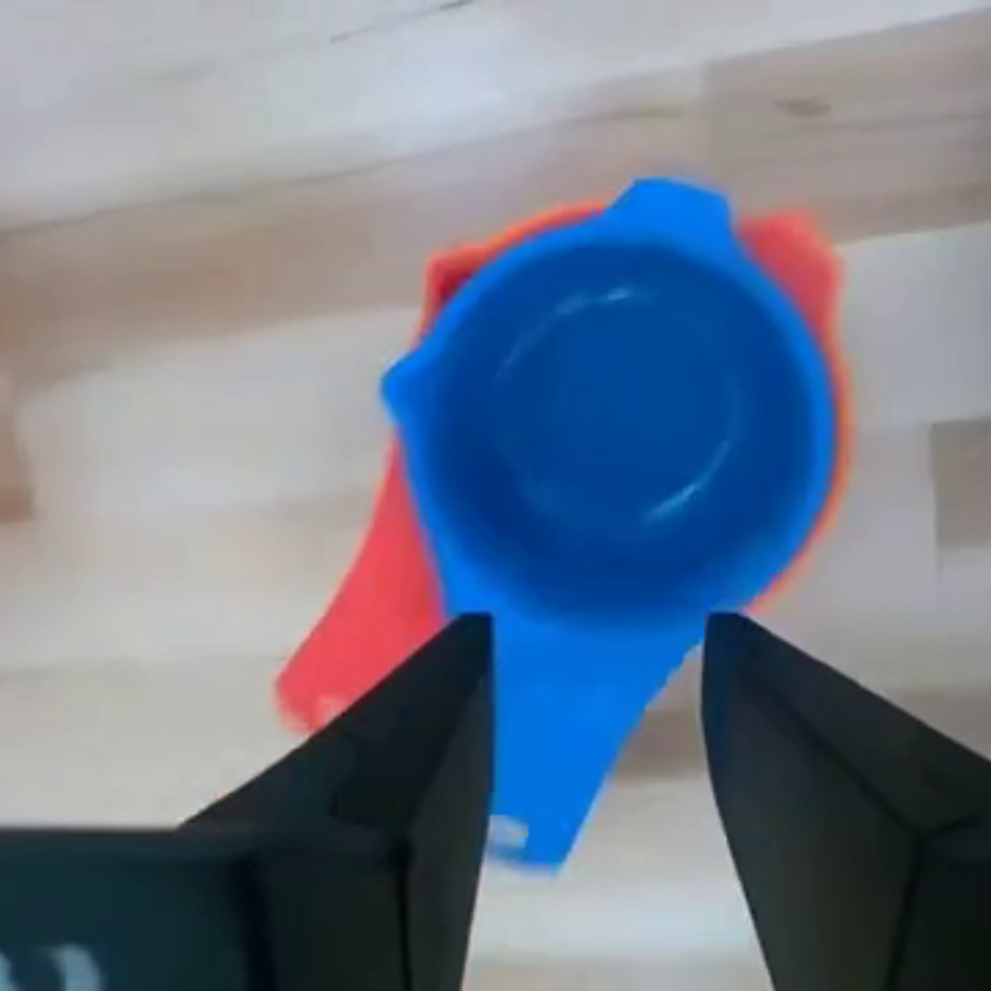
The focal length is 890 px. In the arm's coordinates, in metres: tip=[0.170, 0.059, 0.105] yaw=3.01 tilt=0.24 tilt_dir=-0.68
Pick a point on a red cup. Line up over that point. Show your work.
Red cup: pixel (348, 629)
Where the gripper would land: (645, 521)
Offset right in the picture ≈ -0.062 m
Offset up in the picture ≈ -0.027 m
Picture right, in the arm's axes = (cos(yaw), sin(yaw)) = (cos(3.01), sin(3.01)) = (-0.991, 0.131)
Picture up, in the arm's axes = (-sin(yaw), cos(yaw)) = (-0.131, -0.991)
Move = offset right · picture right + offset up · picture up = -0.062 · (-0.991, 0.131) + (-0.027) · (-0.131, -0.991) = (0.065, 0.019) m
Target = tip + move = (0.170, 0.059) + (0.065, 0.019) = (0.235, 0.078) m
Length of the move = √(0.065² + 0.019²) = 0.068 m
Lined up before moving (within 0.02 m)? 0.068 ≥ 0.02, so no
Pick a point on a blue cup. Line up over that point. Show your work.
Blue cup: pixel (631, 428)
Where the gripper would land: (645, 521)
Offset right in the picture ≈ -0.003 m
Offset up in the picture ≈ 0.018 m
Picture right, in the arm's axes = (cos(yaw), sin(yaw)) = (cos(3.01), sin(3.01)) = (-0.991, 0.131)
Picture up, in the arm's axes = (-sin(yaw), cos(yaw)) = (-0.131, -0.991)
Move = offset right · picture right + offset up · picture up = -0.003 · (-0.991, 0.131) + 0.018 · (-0.131, -0.991) = (0.001, -0.018) m
Target = tip + move = (0.170, 0.059) + (0.001, -0.018) = (0.171, 0.041) m
Length of the move = √(0.001² + (-0.018)²) = 0.018 m
Lined up before moving (within 0.02 m)? 0.018 < 0.02, so yes
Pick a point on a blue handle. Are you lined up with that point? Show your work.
Blue handle: pixel (576, 761)
Where the gripper would land: (645, 521)
Offset right in the picture ≈ -0.012 m
Offset up in the picture ≈ -0.050 m
Picture right, in the arm's axes = (cos(yaw), sin(yaw)) = (cos(3.01), sin(3.01)) = (-0.991, 0.131)
Picture up, in the arm's axes = (-sin(yaw), cos(yaw)) = (-0.131, -0.991)
Move = offset right · picture right + offset up · picture up = -0.012 · (-0.991, 0.131) + (-0.050) · (-0.131, -0.991) = (0.018, 0.048) m
Target = tip + move = (0.170, 0.059) + (0.018, 0.048) = (0.188, 0.107) m
Length of the move = √(0.018² + 0.048²) = 0.051 m
Lined up (within 0.02 m)? 0.051 ≥ 0.02, so no
